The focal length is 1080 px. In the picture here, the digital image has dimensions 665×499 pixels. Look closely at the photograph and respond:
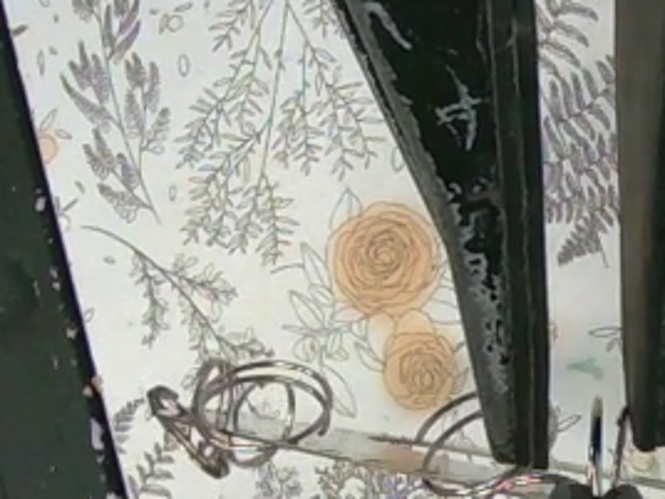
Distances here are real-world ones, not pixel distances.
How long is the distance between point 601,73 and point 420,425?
5.35 inches

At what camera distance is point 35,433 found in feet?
1.367

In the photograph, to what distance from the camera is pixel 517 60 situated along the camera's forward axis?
108 mm

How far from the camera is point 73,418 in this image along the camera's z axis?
413 millimetres

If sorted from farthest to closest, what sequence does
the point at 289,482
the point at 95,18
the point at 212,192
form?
the point at 95,18 → the point at 212,192 → the point at 289,482

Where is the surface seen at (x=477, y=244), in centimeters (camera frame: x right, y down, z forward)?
(1.6, -0.1, 11.6)

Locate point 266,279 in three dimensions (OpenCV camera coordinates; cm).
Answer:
(-2.1, 1.1, 39.7)

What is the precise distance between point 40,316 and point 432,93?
13.36 inches

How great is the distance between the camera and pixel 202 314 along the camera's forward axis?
40.3 cm

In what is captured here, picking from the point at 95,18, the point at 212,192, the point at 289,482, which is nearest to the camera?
the point at 289,482

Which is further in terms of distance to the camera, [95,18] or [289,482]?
[95,18]

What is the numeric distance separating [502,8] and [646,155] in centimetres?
2.4

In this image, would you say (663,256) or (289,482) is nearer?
(663,256)

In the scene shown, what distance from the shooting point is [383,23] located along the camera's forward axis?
104mm

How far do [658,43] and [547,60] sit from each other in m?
0.274

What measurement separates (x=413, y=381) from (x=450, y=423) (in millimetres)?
20

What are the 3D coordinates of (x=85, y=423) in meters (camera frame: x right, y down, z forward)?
(-0.085, 0.063, 0.411)

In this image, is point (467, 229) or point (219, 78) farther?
point (219, 78)

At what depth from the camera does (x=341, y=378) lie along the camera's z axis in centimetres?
38.0

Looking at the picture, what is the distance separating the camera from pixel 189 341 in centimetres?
40.3

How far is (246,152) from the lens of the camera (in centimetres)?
40.9

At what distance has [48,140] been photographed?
1.436 feet

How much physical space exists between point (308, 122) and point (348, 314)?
0.071 meters
